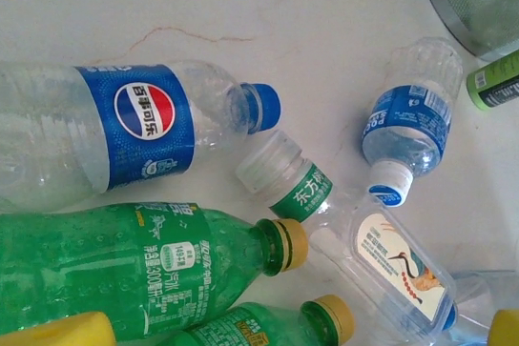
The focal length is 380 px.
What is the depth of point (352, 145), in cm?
31.4
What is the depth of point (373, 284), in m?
0.22
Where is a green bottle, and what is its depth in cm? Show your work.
Pixel: (162, 267)
Endpoints: (147, 203), (147, 335)
Size in pixels = 335 - 203 = 132 px
Actual size ~ 5.6 cm
Distance = focal length * actual size / size in pixels = 380 * 5.6 / 132 = 16.1 cm
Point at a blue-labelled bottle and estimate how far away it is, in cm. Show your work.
Pixel: (405, 132)
Endpoints: (375, 105), (446, 135)
Size in pixels = sqrt((446 - 375)**2 + (135 - 105)**2) = 77 px
Actual size ~ 5.9 cm
Distance = focal length * actual size / size in pixels = 380 * 5.9 / 77 = 29.1 cm
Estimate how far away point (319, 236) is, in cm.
22.0
